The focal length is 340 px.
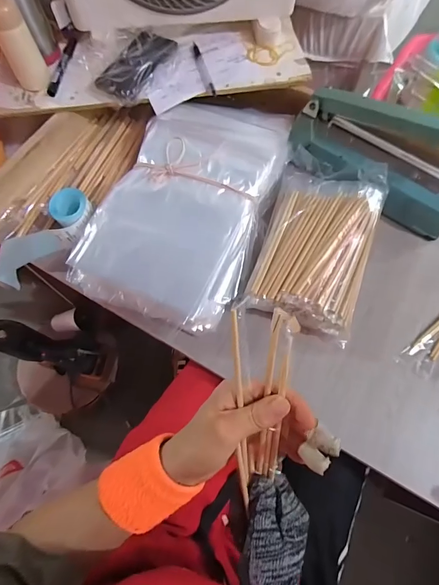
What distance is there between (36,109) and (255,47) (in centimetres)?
40.4

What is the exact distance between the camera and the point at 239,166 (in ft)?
1.744

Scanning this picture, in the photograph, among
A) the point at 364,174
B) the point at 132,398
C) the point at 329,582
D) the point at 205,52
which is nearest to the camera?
the point at 329,582

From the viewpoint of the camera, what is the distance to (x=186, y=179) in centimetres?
52.1

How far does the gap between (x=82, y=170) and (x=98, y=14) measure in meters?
0.254

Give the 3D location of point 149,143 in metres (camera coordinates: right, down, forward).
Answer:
(-0.114, -0.243, 0.549)

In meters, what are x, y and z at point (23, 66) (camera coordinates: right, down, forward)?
(-0.312, -0.360, 0.535)

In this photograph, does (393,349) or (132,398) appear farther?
(132,398)

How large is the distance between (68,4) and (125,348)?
71.8cm

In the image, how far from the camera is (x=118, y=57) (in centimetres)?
58.5

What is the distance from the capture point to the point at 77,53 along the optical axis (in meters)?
0.594

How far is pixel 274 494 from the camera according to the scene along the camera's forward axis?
30.1 centimetres

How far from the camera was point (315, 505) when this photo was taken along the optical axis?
0.454 m

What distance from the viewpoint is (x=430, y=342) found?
49.6cm

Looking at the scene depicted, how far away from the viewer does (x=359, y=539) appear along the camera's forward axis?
2.667ft

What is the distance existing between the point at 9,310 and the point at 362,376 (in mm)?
923

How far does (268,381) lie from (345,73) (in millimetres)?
885

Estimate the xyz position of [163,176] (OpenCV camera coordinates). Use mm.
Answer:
(-87, -181, 524)

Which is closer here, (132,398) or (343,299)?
(343,299)

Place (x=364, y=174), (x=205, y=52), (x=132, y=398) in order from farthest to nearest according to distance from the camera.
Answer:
(x=132, y=398) > (x=205, y=52) > (x=364, y=174)

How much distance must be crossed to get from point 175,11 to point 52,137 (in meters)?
0.300

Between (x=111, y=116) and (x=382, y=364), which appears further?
(x=111, y=116)

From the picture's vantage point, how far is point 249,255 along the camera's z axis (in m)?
0.498
